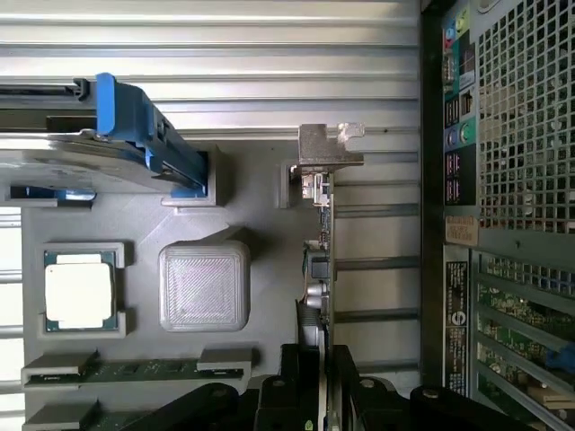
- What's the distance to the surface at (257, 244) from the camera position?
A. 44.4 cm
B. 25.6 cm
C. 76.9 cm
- B
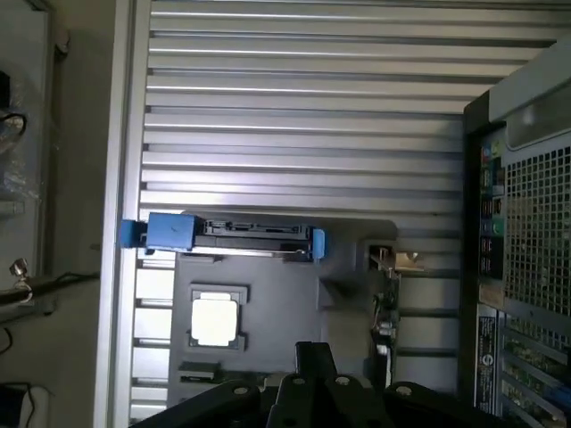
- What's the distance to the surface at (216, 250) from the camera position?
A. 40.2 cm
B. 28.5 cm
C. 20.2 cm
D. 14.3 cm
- C
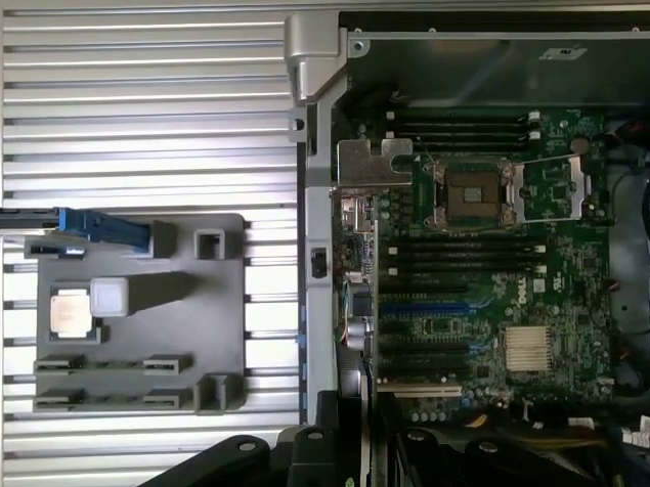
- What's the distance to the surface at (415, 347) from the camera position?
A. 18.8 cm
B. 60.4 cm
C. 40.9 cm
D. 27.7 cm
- C
